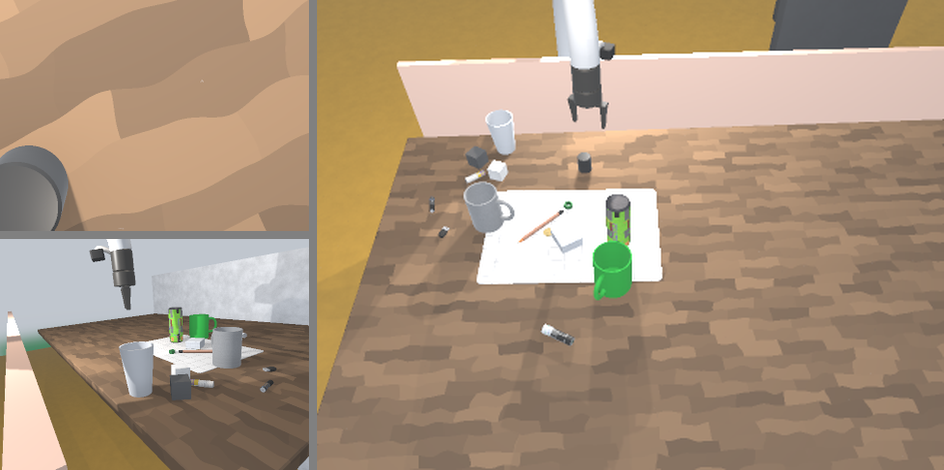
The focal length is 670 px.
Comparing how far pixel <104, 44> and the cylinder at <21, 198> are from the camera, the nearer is the cylinder at <21, 198>.
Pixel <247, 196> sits 11.9 in from the camera.
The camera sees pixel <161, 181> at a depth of 11.7 in.
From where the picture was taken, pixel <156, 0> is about 11.4 in away.
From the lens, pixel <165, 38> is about 11.5 in away.
